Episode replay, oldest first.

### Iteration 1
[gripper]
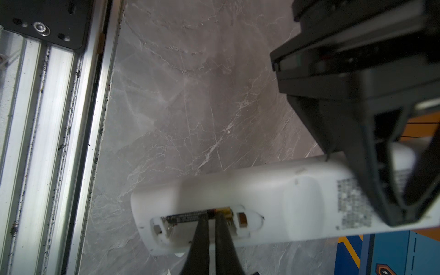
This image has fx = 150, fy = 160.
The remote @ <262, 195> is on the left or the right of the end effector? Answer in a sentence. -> With respect to the fingers, the remote @ <262, 195> is located on the right.

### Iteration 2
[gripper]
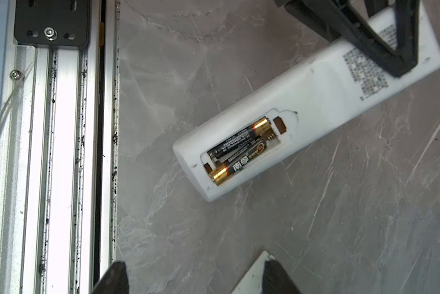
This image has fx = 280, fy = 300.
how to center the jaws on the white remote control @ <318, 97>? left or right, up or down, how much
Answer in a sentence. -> To aim the arm at the white remote control @ <318, 97>, jog it 7.9 centimetres to the right and 1.8 centimetres up.
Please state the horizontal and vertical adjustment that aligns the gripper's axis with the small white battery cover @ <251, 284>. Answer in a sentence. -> The alignment correction needed for the small white battery cover @ <251, 284> in the tool frame is 5.7 centimetres to the right and 19.8 centimetres down.

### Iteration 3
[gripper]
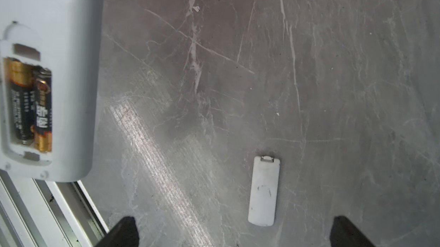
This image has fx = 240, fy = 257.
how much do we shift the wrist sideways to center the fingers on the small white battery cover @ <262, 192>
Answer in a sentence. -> The lateral move that lines the hand up with the small white battery cover @ <262, 192> is 2.6 centimetres to the right.
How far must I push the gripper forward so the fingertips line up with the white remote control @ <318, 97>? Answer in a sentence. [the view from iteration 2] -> The approach-axis offset between the TCP and the white remote control @ <318, 97> is 10.3 centimetres.
